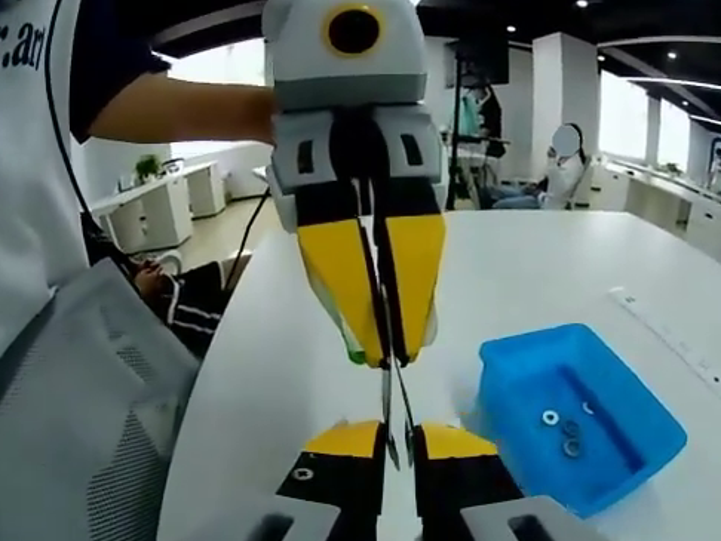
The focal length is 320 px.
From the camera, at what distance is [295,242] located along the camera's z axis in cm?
63.6

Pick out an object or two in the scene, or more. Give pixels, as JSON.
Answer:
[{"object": "tweezers", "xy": [386, 400]}]

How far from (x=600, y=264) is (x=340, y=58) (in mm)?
575

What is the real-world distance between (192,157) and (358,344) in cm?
476.8

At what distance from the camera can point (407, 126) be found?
0.139 metres

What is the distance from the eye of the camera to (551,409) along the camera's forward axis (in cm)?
21.9

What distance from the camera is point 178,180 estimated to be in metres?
2.839

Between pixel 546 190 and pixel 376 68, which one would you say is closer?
pixel 376 68

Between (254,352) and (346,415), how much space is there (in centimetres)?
13.9

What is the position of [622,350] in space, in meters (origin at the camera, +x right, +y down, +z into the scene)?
(0.305, 0.094, 0.265)

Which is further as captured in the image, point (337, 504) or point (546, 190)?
point (546, 190)

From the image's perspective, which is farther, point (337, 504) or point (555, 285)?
point (555, 285)

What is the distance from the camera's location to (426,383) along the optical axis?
0.276 metres

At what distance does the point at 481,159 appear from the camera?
2.031m

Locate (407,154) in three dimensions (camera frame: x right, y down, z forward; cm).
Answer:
(1.9, -5.0, 12.7)

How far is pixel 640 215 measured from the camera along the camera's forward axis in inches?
77.55

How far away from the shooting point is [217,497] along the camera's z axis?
174 millimetres

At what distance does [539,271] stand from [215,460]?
0.510m
